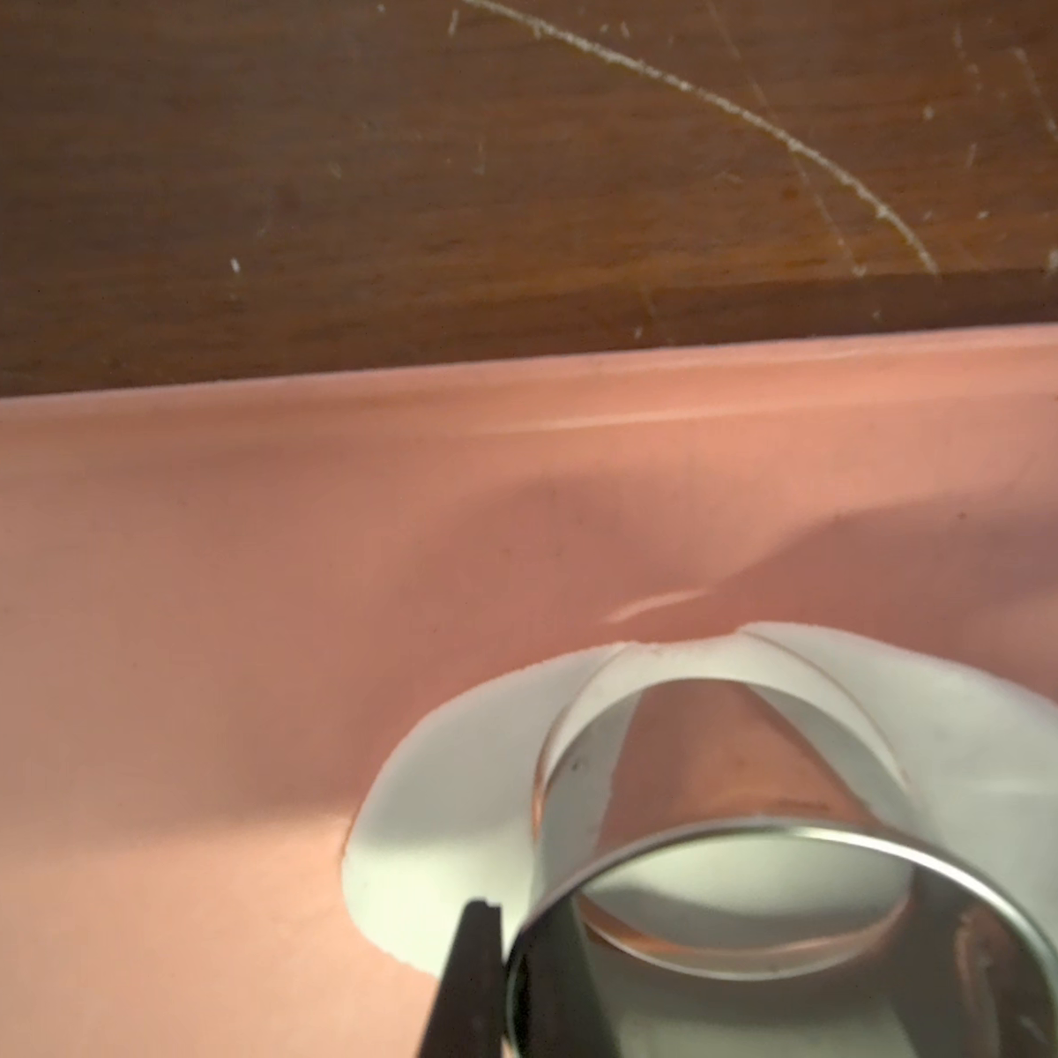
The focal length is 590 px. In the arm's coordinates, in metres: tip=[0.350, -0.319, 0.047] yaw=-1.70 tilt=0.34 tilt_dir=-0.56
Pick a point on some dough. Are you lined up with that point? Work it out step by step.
Dough: at (441, 805)
Spot straight below the gripper: (466, 821)
Error right in the image ≈ -0.004 m
Error up in the image ≈ 0.003 m
Image right, in the arm's axes = (cos(yaw), sin(yaw)) = (cos(-1.70), sin(-1.70)) = (-0.129, -0.992)
Image up, in the arm's axes = (-sin(yaw), cos(yaw)) = (0.992, -0.129)
Move = error right × image right + error up × image up = -0.004 × (-0.129, -0.992) + 0.003 × (0.992, -0.129) = (0.003, 0.004) m
Goal = tip + move = (0.350, -0.319) + (0.003, 0.004) = (0.353, -0.315) m
Distance to move = √(0.003² + 0.004²) = 0.005 m
Lined up (within 0.02 m)? 0.005 < 0.02, so yes
